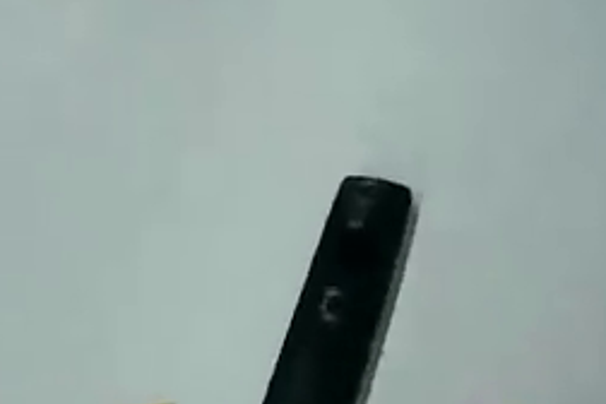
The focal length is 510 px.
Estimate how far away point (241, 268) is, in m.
0.25
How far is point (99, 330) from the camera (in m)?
0.24
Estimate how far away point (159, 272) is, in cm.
25.1
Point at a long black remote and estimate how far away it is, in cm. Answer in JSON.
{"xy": [330, 349], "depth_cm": 20.8}
